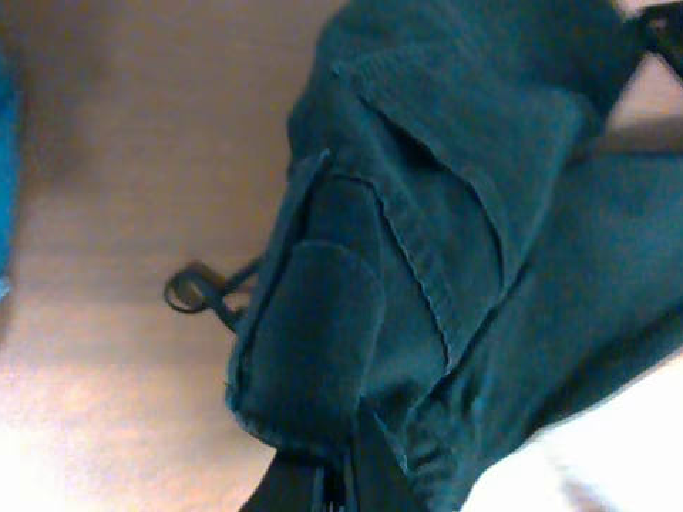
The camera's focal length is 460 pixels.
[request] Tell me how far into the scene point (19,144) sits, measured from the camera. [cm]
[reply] 31.3
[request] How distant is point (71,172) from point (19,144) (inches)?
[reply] 1.5
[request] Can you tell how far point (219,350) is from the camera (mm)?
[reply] 348
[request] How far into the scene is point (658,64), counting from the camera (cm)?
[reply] 44.3
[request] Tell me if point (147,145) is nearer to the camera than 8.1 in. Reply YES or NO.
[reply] NO
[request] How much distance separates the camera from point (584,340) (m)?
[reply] 0.409
